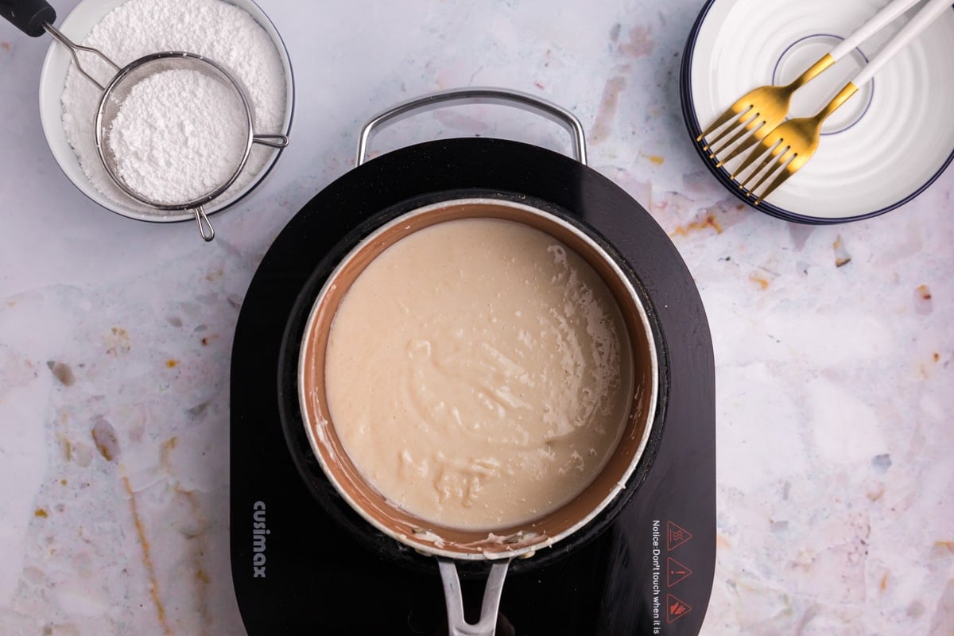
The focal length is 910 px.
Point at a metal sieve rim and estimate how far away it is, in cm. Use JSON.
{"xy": [102, 130], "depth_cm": 52.6}
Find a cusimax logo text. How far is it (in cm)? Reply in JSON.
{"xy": [258, 540], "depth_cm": 51.4}
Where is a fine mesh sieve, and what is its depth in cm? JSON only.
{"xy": [153, 70], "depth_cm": 53.2}
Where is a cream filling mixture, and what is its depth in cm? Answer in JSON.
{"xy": [480, 373], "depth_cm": 48.1}
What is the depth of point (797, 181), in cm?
54.7
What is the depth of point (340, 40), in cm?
56.7
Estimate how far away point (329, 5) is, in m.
0.566
